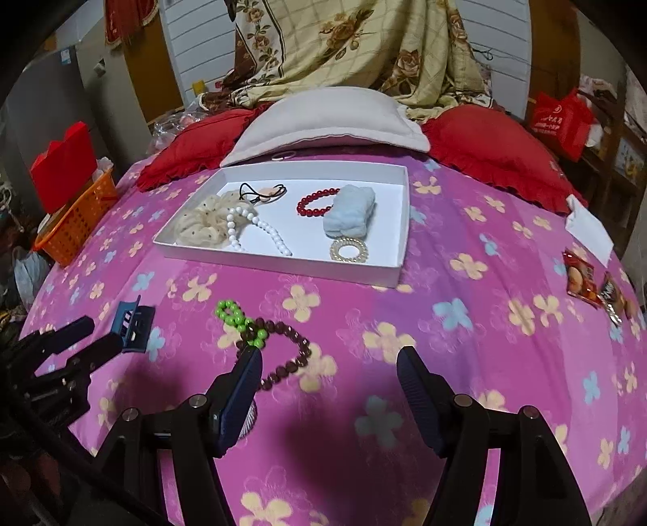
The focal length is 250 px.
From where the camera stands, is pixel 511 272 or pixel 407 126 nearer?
pixel 511 272

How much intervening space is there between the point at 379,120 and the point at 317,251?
30.9cm

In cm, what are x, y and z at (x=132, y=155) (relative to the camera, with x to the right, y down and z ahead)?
(-134.1, -91.7, 115.2)

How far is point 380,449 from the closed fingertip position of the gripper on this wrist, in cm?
9.7

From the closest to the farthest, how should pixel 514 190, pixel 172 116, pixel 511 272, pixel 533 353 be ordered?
pixel 533 353, pixel 511 272, pixel 514 190, pixel 172 116

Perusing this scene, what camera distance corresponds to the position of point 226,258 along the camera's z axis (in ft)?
0.890

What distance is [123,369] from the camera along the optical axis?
21.2cm

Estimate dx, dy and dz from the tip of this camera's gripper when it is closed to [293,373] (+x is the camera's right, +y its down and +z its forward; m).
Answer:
(-0.028, 0.036, 0.071)

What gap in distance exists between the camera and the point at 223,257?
27.2 cm

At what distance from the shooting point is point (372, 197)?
28.5 cm

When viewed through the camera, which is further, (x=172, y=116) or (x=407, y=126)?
(x=172, y=116)

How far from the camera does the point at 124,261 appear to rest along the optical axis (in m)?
0.337

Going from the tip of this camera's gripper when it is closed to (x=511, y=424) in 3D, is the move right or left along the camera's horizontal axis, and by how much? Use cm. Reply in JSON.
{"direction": "right", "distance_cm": 6.4}

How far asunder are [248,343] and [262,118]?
0.492 meters

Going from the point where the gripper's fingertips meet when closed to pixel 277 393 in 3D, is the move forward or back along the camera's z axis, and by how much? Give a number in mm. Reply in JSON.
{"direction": "forward", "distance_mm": 62}

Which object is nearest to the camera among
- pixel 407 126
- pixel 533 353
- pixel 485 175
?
pixel 533 353

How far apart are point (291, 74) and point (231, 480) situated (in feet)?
3.724

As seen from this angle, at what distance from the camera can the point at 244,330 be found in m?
0.224

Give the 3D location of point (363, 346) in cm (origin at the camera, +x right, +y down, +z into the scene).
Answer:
(3.3, 5.1, 20.9)

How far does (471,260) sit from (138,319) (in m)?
0.399

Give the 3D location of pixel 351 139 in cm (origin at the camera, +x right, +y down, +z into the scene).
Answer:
(4.7, -27.7, 40.6)

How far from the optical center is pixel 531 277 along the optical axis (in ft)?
0.736

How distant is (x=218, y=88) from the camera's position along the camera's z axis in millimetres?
836

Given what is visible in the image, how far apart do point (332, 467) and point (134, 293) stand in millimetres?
335

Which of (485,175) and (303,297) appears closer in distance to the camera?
(303,297)

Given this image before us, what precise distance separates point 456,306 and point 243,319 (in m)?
0.198

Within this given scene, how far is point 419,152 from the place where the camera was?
400 millimetres
